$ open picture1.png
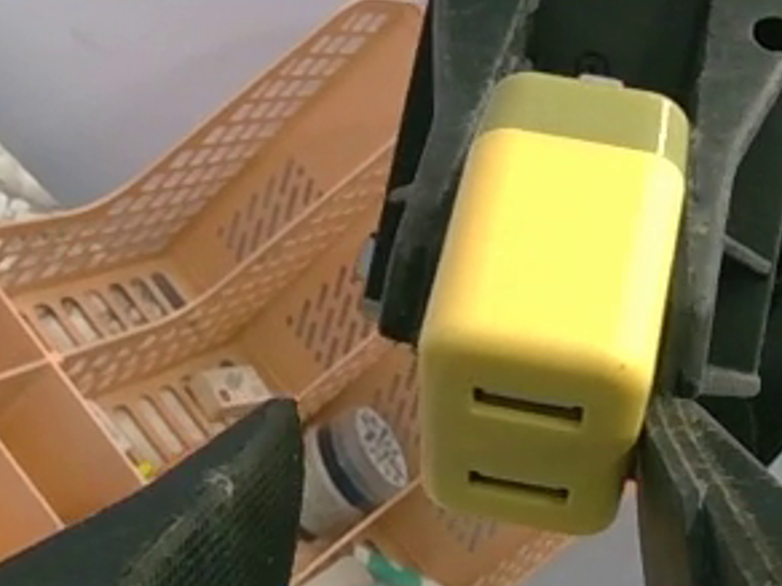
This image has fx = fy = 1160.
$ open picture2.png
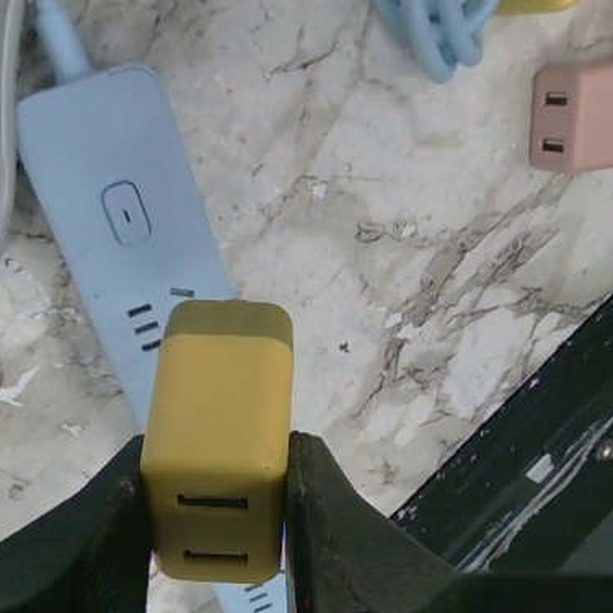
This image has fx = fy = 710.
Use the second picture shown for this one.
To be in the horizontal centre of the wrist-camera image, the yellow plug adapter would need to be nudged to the right.
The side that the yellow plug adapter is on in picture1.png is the right.
